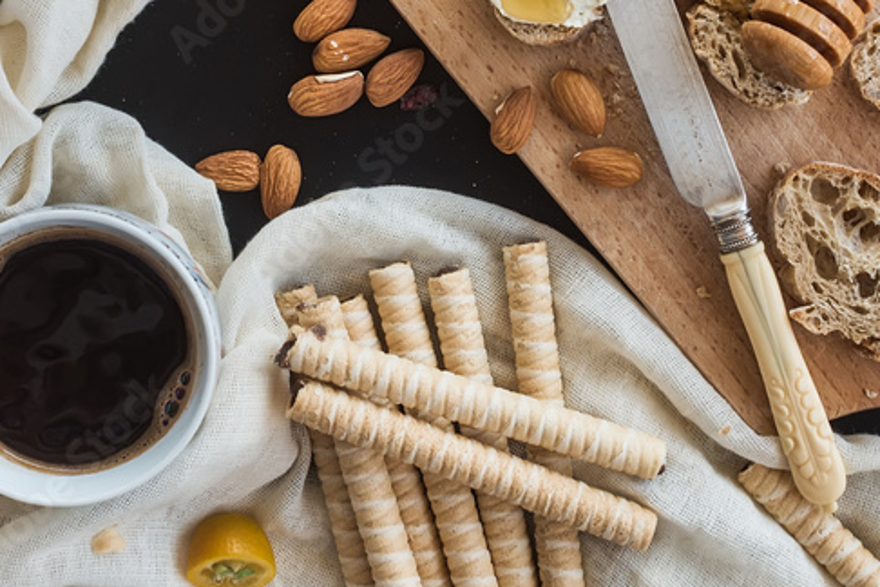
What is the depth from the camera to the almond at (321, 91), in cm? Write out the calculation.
Opposite edges: (287, 99), (363, 91)
True span across the line of sight ≈ 2.5 cm
Span in the image = sqrt((363 - 287)^2 + (99 - 91)^2) = 76 px
Focal length ≈ 2260 px
Distance from the camera = focal length * true span / span in the image = 2260 * 2.5 / 76 = 74.3 cm
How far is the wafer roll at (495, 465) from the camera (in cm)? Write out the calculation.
Opposite edges: (294, 397), (654, 535)
True span across the line of sight ≈ 12.3 cm
Span in the image = sqrt((654 - 294)^2 + (535 - 397)^2) = 386 px
Distance from the camera = focal length * true span / span in the image = 2260 * 12.3 / 386 = 72.0 cm
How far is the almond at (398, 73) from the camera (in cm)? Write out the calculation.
Opposite edges: (370, 102), (422, 50)
True span across the line of sight ≈ 2.4 cm
Span in the image = sqrt((422 - 370)^2 + (102 - 50)^2) = 74 px
Distance from the camera = focal length * true span / span in the image = 2260 * 2.4 / 74 = 73.3 cm
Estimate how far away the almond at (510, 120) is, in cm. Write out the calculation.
Opposite edges: (531, 86), (500, 150)
True span across the line of sight ≈ 2.3 cm
Span in the image = sqrt((531 - 500)^2 + (150 - 86)^2) = 71 px
Distance from the camera = focal length * true span / span in the image = 2260 * 2.3 / 71 = 73.2 cm
